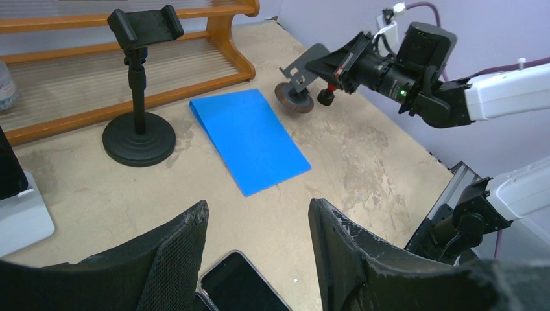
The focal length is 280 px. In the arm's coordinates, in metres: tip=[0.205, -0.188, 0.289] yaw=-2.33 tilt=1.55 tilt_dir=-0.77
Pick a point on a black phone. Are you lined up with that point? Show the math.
Black phone: pixel (14, 183)
Where the gripper would land if lowered vertically: below the image
Offset right in the image ≈ -0.241 m
Offset up in the image ≈ 0.106 m
Image right, in the arm's axes = (cos(yaw), sin(yaw)) = (cos(-2.33), sin(-2.33)) = (-0.688, -0.725)
Image up, in the arm's axes = (-sin(yaw), cos(yaw)) = (0.725, -0.688)
Move = offset right × image right + offset up × image up = -0.241 × (-0.688, -0.725) + 0.106 × (0.725, -0.688) = (0.243, 0.102) m
Target = tip + move = (0.205, -0.188) + (0.243, 0.102) = (0.448, -0.086) m
Distance to move = √(0.243² + 0.102²) = 0.264 m
Lined up (within 0.02 m)? 0.264 ≥ 0.02, so no
